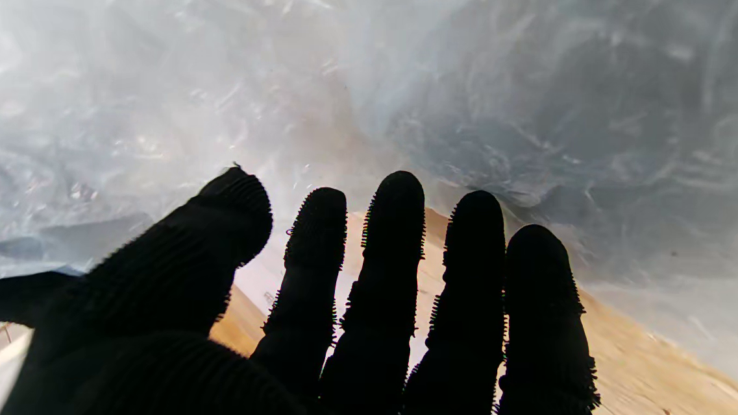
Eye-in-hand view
- pixel x=518, y=220 depth: 12.3 cm
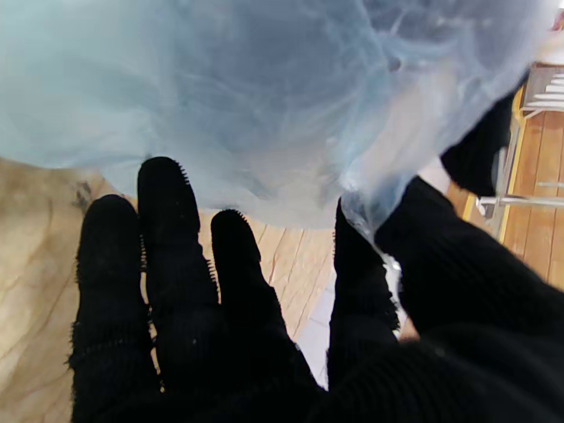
- pixel x=20, y=329 depth: 13.1 cm
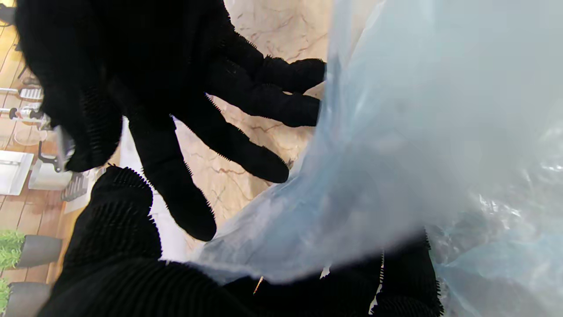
- pixel x=12, y=73 depth: 55.8 cm
